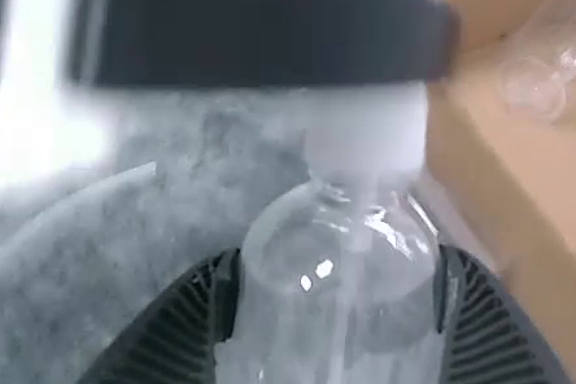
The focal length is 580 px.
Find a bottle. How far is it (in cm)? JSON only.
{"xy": [327, 363], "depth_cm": 12.9}
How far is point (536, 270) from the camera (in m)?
0.20
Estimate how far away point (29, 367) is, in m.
0.17
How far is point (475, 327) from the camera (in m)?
0.10
